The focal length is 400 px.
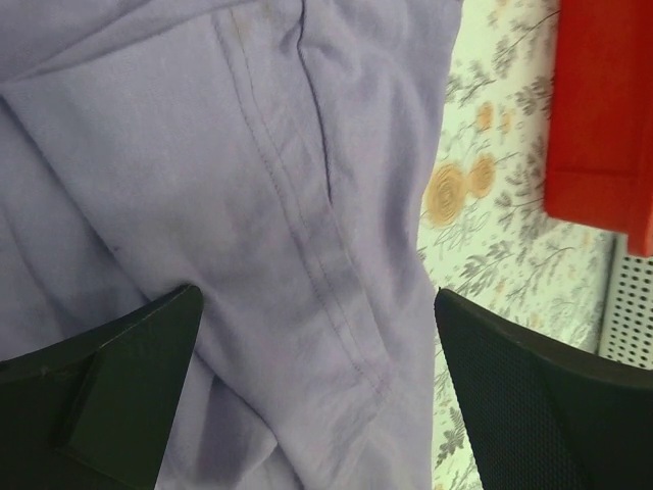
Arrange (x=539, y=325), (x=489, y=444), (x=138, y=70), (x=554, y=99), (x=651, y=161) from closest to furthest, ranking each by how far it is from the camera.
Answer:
(x=489, y=444) < (x=138, y=70) < (x=651, y=161) < (x=554, y=99) < (x=539, y=325)

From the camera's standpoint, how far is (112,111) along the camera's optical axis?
0.121 m

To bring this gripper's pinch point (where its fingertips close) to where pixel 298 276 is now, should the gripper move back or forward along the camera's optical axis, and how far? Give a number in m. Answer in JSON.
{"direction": "forward", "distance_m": 0.027}

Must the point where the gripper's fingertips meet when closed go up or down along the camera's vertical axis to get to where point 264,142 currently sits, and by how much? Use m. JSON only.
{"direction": "up", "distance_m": 0.059}

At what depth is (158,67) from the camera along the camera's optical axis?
0.126 metres

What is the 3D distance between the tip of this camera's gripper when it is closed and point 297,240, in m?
0.032

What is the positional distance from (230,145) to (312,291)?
2.90 inches

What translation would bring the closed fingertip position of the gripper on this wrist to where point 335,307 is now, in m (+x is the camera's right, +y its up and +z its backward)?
(0.009, -0.010, -0.041)

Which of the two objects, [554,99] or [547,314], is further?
[547,314]

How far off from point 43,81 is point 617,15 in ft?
1.040

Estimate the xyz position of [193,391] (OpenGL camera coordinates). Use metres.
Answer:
(-0.050, -0.057, -0.159)

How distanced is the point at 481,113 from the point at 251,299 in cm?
18.7

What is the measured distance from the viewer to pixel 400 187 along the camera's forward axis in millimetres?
204

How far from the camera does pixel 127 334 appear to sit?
0.315 feet

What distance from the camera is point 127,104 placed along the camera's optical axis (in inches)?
4.84

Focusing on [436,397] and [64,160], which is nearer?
[64,160]

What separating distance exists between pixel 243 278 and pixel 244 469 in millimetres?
82

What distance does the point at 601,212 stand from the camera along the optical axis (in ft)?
0.963

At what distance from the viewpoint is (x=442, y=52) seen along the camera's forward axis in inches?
7.89

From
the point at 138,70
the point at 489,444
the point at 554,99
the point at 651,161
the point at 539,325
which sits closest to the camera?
the point at 489,444

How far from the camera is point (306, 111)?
0.166m

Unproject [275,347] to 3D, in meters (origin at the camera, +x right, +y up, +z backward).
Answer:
(-0.018, -0.043, -0.173)

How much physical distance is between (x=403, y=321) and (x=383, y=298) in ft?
0.077

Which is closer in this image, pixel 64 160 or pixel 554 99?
pixel 64 160

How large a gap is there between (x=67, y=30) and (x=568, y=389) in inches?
5.90

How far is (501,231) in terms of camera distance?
0.984ft

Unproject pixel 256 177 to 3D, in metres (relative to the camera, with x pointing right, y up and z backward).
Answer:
(-0.024, 0.028, -0.155)
